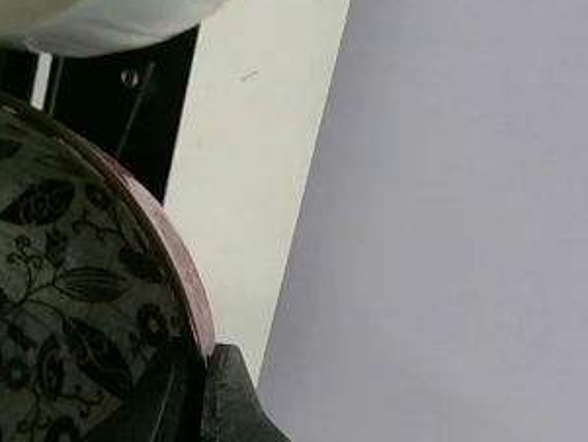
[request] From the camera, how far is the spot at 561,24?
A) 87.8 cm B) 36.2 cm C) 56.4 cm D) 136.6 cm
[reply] C
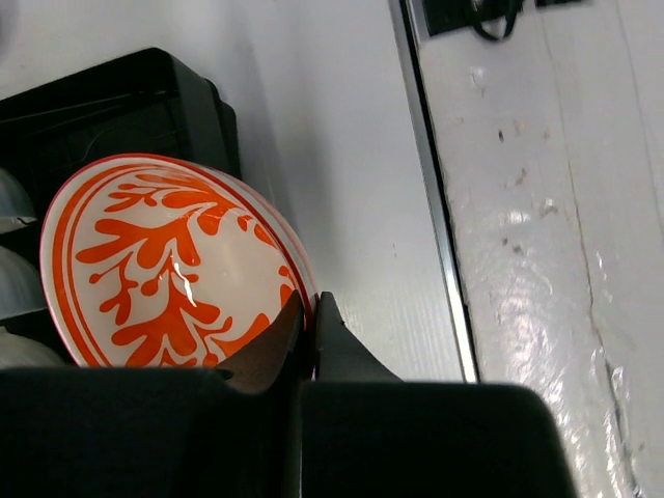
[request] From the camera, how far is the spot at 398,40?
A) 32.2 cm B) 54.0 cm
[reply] A
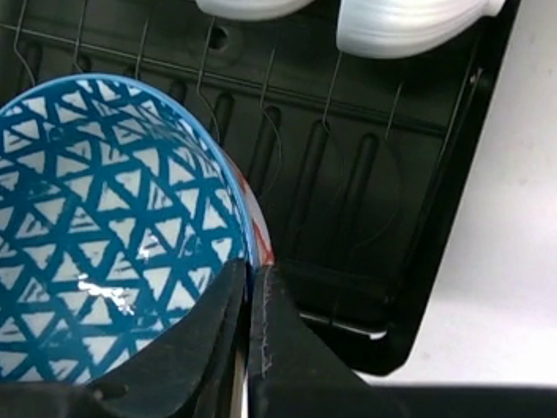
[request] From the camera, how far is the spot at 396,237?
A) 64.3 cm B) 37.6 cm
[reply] B
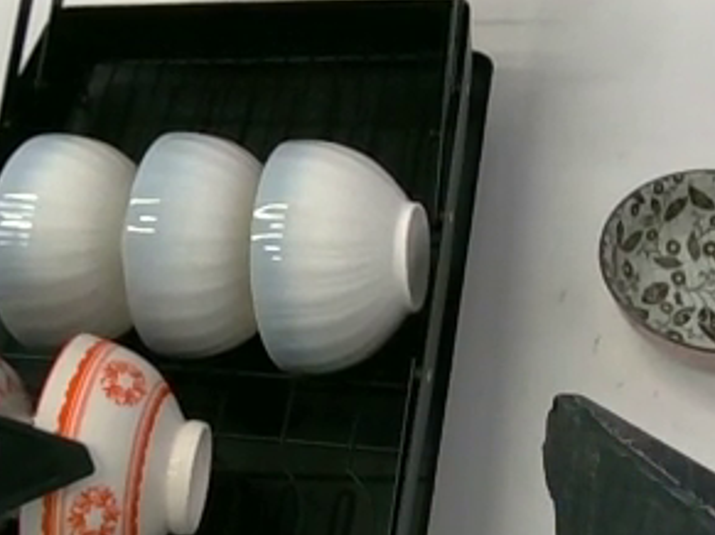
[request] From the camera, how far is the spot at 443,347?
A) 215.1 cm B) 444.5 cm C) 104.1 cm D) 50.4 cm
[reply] D
